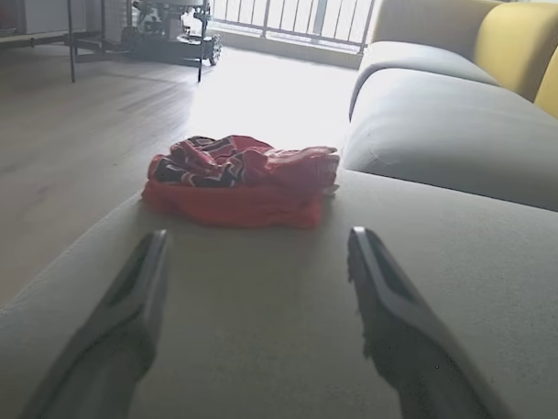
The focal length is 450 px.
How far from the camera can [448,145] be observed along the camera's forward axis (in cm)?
81.3

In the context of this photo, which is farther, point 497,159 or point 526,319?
point 497,159

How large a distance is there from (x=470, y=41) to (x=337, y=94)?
2.591 feet

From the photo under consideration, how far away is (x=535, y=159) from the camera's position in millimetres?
812

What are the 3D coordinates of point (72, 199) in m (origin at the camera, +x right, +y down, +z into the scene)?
(-0.542, -0.026, 1.149)

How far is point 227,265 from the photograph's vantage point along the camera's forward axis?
0.372m

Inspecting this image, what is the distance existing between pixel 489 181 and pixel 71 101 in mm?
1678

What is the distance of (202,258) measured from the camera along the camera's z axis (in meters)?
0.377

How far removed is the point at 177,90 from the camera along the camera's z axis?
219.3cm

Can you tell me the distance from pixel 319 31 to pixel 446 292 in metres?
3.653

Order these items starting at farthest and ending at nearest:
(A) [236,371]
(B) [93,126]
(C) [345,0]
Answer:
(C) [345,0]
(B) [93,126]
(A) [236,371]

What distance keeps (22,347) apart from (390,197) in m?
0.390

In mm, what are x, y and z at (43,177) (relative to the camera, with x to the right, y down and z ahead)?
(-661, -89, 1218)

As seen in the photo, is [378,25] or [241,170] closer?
[241,170]

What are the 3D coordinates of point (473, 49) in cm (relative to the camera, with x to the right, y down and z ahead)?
(108.5, -90.1, 250.8)

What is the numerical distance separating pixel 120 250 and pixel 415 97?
38.31 inches

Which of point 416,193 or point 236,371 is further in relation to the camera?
point 416,193

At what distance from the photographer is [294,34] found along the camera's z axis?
3.713 metres

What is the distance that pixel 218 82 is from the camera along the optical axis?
2.459m

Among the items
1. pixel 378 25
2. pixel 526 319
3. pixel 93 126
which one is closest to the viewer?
pixel 526 319

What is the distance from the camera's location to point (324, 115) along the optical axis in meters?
2.186

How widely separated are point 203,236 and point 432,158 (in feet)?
1.687

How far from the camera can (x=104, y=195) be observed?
3.882 feet
